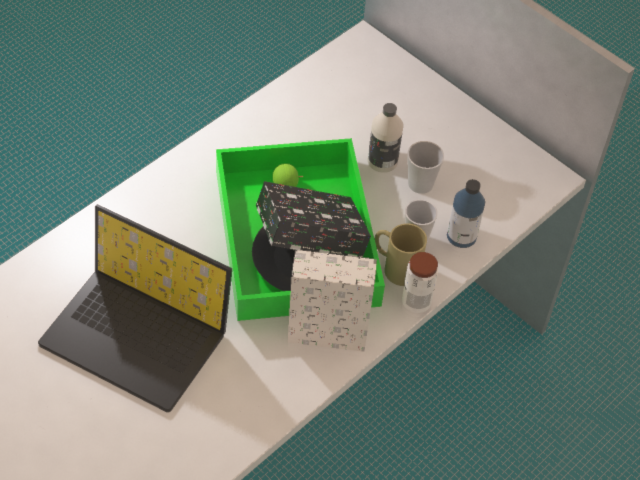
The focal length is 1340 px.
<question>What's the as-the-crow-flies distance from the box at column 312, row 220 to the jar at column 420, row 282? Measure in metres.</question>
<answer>0.25 meters.</answer>
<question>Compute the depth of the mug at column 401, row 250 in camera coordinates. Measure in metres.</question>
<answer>2.82 meters.</answer>
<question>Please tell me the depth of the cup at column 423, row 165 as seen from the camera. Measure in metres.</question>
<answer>2.96 meters.</answer>
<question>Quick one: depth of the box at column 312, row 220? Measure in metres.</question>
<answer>2.69 meters.</answer>
